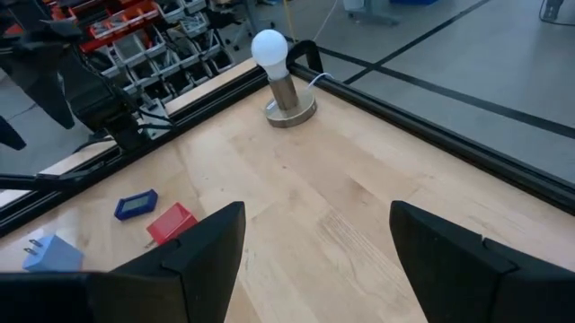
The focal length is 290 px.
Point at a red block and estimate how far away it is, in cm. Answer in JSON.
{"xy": [176, 220], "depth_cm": 39.2}
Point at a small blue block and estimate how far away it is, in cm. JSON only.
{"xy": [52, 257], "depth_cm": 38.6}
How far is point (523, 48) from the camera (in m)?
1.877
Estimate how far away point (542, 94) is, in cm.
153.7
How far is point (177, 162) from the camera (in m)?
0.540
